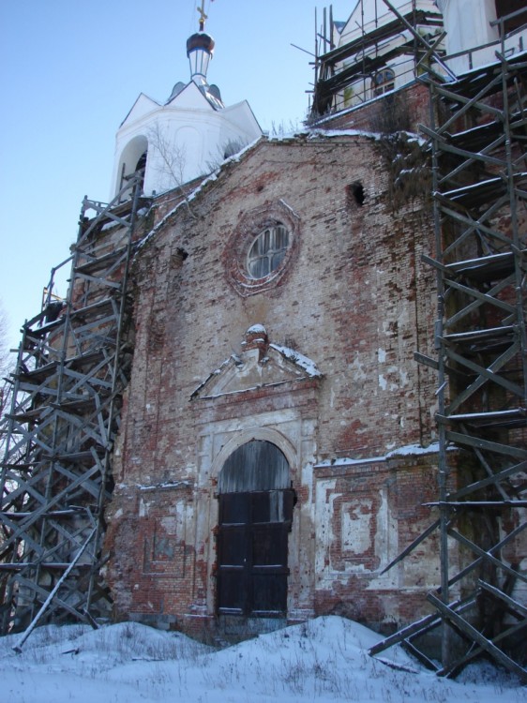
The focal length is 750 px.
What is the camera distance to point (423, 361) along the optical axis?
30.9 feet

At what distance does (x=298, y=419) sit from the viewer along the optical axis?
38.3ft

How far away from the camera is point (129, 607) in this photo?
12.8m

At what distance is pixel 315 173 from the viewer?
42.9ft

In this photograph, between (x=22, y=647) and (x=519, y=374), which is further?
(x=22, y=647)

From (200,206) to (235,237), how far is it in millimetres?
1403

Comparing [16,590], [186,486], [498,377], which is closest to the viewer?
[498,377]

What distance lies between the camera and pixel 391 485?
1017cm

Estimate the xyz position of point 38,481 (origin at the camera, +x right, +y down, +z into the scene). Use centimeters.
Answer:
(-488, 282, 1623)

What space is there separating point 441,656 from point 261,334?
5818mm

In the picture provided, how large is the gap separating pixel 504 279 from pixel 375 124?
4407 mm

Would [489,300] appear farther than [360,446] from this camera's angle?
No

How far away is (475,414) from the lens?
892 centimetres

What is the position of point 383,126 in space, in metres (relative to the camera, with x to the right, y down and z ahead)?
(1.98, -3.74, 12.40)

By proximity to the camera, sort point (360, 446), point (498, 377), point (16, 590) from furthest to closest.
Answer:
point (16, 590), point (360, 446), point (498, 377)

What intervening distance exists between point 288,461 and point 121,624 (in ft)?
13.0

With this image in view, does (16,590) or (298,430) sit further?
(16,590)

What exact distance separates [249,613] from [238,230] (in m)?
6.82

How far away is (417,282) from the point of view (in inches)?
428

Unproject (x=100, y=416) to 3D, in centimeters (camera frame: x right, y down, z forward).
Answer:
(-323, 129, 1484)

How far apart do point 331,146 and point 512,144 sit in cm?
334

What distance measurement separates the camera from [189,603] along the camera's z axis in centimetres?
1205

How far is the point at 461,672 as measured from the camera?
8102mm
